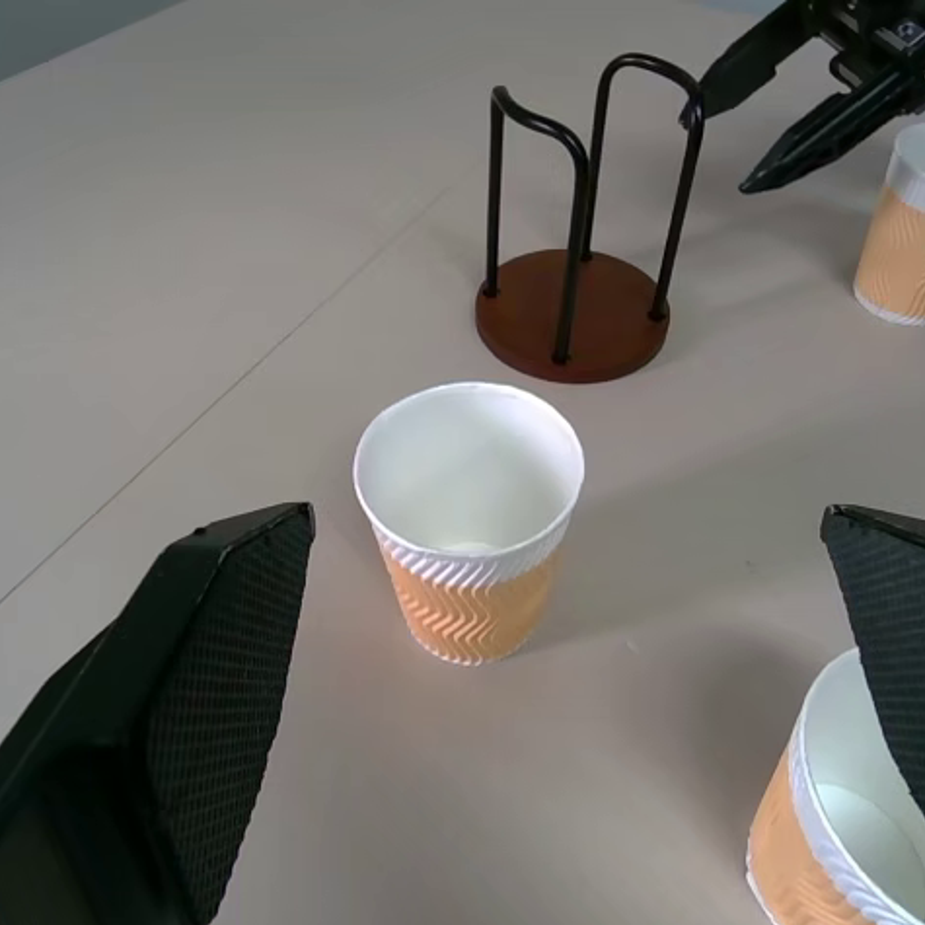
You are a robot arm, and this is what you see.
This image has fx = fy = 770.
* **the seated paper cup near [470, 468] - width:** 6.6cm
* **the seated paper cup near [470, 468] depth:** 27.7cm
